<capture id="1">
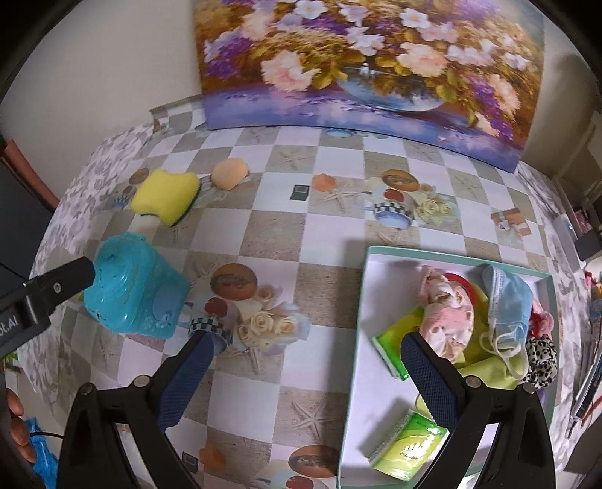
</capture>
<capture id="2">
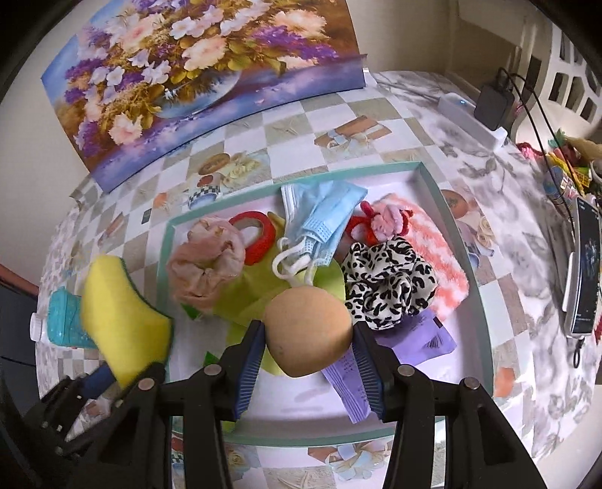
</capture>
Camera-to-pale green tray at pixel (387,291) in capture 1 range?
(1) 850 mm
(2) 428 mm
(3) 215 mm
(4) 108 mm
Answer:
(3) 215 mm
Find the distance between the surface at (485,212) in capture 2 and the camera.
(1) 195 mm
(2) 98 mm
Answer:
(1) 195 mm
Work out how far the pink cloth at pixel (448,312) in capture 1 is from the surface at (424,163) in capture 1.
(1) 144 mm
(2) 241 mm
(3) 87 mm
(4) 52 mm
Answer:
(2) 241 mm
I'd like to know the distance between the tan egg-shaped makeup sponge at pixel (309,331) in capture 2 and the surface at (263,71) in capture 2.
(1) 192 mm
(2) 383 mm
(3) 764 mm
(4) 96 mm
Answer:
(2) 383 mm
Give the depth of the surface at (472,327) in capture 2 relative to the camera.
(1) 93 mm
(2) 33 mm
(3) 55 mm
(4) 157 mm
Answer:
(4) 157 mm
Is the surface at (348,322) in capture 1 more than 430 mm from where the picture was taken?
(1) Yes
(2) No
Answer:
(2) No
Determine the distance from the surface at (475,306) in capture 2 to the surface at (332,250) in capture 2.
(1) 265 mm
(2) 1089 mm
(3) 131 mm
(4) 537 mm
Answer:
(3) 131 mm
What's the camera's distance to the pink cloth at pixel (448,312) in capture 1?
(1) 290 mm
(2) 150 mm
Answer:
(2) 150 mm
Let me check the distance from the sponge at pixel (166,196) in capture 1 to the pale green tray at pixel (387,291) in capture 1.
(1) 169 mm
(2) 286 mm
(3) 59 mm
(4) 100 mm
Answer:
(2) 286 mm
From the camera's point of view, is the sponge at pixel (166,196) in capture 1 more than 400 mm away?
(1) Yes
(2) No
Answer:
(2) No
